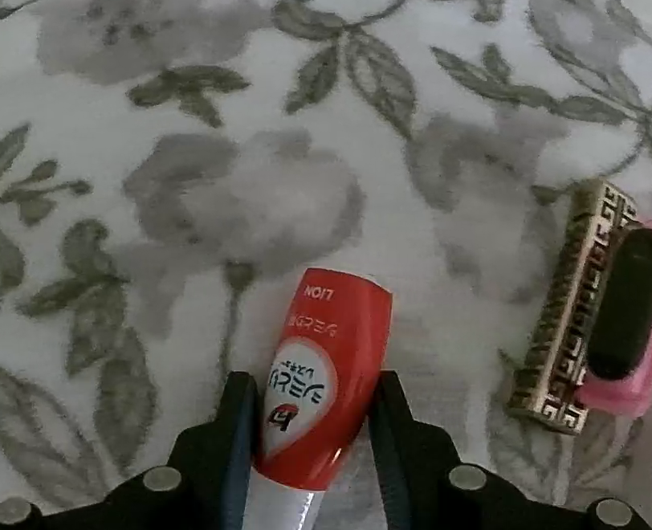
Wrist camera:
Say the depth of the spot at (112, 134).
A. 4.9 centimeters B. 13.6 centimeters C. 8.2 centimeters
B
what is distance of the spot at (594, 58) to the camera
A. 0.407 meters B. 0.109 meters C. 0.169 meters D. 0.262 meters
C
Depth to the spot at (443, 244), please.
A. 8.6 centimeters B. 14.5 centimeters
B
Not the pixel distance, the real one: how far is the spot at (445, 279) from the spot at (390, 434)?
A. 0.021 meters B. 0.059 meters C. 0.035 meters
B
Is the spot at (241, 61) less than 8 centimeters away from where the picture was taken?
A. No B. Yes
A
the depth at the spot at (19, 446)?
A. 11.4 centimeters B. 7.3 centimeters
A
